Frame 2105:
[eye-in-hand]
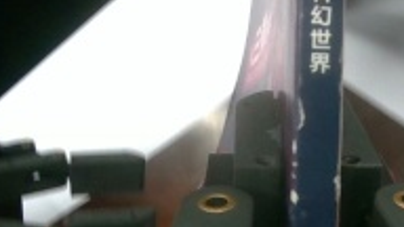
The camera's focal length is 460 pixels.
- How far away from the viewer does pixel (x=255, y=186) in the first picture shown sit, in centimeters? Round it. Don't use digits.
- eight centimetres
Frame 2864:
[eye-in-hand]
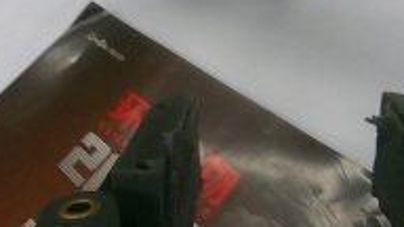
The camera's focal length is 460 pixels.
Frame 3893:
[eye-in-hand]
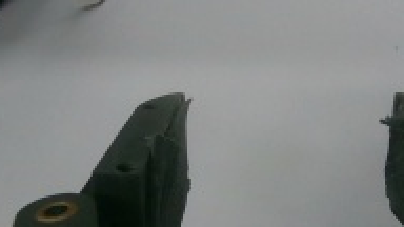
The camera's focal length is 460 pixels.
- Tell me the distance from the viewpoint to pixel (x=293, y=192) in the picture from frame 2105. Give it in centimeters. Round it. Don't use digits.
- seven centimetres
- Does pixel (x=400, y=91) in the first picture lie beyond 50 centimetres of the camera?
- no
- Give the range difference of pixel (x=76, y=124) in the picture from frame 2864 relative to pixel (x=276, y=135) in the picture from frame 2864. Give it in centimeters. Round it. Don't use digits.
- four centimetres
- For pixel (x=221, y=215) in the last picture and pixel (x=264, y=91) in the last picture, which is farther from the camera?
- pixel (x=264, y=91) in the last picture
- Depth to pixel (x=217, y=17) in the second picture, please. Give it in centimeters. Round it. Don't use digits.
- twenty-five centimetres
